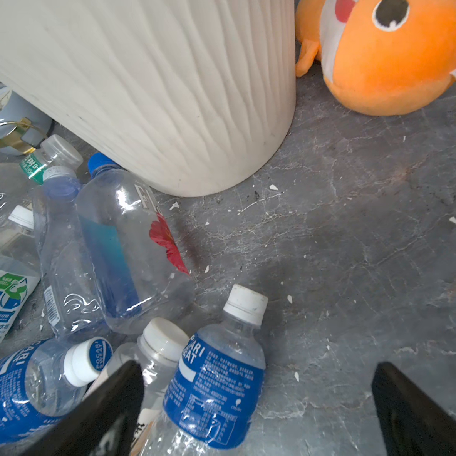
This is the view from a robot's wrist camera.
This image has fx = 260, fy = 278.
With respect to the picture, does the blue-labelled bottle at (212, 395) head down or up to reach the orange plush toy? up
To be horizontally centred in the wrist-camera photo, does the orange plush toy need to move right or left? left
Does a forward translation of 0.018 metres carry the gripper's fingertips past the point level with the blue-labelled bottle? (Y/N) N
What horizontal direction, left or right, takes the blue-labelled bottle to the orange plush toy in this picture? right
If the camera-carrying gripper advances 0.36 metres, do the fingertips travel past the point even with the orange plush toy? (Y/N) Y
